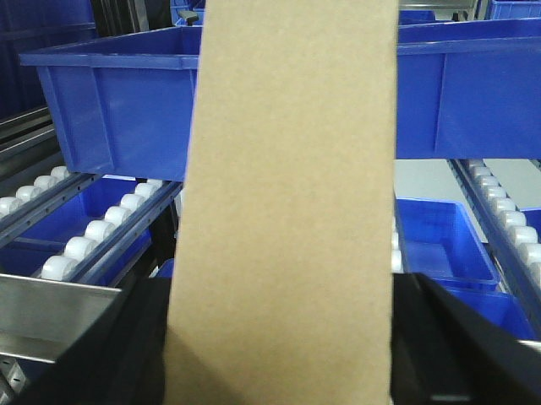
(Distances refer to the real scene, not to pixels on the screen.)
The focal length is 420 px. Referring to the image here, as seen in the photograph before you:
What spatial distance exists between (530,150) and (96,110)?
2.043ft

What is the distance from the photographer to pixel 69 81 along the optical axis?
0.56 metres

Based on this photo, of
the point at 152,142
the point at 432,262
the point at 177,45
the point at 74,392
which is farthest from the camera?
the point at 432,262

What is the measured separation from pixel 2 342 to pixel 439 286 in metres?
0.44

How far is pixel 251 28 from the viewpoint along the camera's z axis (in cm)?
9.3

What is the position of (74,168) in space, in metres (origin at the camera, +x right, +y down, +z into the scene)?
(-0.292, -0.029, 0.626)

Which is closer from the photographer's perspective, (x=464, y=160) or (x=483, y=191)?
(x=483, y=191)

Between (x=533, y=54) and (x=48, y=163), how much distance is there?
0.74 metres

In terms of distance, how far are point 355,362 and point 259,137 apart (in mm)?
51

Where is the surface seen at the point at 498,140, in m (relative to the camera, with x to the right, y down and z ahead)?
(0.336, -0.070, 0.621)

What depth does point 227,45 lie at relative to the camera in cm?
9.3

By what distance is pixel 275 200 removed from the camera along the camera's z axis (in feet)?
0.29

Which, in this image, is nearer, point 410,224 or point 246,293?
point 246,293

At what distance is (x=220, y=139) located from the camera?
0.09 m

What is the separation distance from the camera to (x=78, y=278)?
0.43 metres

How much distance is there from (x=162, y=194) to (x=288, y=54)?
0.55 meters

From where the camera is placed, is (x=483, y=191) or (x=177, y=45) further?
(x=177, y=45)

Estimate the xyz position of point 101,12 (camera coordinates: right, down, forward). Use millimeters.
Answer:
(-385, -401, 958)

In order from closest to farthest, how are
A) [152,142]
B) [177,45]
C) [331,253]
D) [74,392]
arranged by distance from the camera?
[74,392] → [331,253] → [152,142] → [177,45]

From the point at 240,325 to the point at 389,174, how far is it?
44mm

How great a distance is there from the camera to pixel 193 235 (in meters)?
0.09

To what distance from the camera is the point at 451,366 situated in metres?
0.07

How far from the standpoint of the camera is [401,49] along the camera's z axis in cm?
57.0
